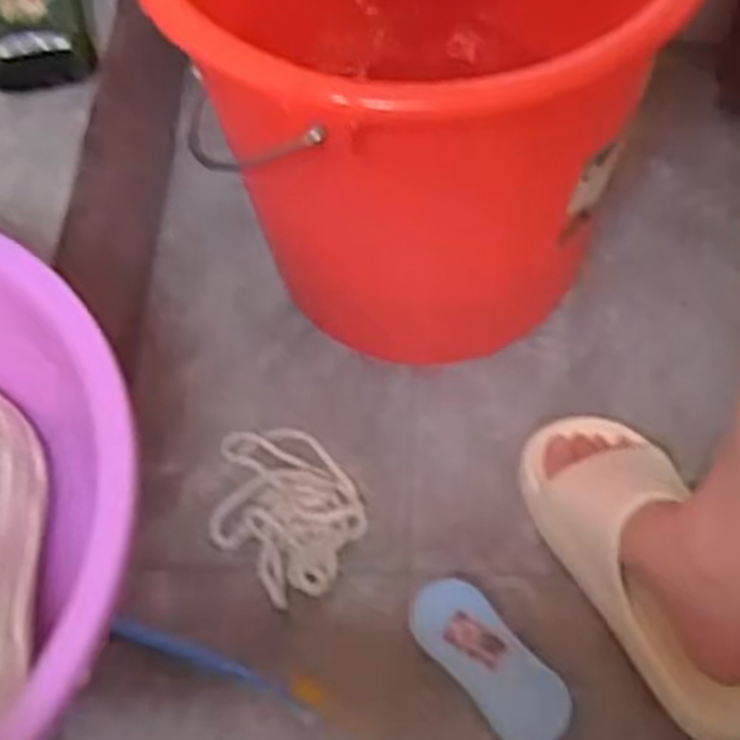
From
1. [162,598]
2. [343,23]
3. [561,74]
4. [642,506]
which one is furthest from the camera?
[343,23]

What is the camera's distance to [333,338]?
83.1cm

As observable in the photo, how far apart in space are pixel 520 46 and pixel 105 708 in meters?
0.608

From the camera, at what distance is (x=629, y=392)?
2.706 feet

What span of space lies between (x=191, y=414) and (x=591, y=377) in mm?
327

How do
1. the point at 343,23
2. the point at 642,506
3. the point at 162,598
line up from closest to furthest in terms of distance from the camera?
the point at 642,506 → the point at 162,598 → the point at 343,23

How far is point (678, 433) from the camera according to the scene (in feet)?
2.597

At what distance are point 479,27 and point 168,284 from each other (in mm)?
338

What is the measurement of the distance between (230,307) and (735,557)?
474 mm

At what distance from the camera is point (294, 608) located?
74.4cm

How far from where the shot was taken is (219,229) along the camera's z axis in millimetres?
912

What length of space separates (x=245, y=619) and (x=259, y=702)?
60 mm

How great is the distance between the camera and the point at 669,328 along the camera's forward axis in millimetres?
828

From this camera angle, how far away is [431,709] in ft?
2.307

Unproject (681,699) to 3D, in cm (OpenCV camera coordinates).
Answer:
(20.5, 21.8, 65.6)

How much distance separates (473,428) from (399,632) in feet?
0.556

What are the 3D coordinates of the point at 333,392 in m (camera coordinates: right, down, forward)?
(-0.029, 0.018, 0.823)

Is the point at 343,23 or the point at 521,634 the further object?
the point at 343,23

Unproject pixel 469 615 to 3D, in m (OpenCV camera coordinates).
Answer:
(0.069, 0.170, 0.697)

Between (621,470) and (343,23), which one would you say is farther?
(343,23)

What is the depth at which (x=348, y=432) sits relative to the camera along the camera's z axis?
801 mm

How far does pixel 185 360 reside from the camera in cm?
84.2

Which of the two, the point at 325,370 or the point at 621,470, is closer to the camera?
the point at 621,470
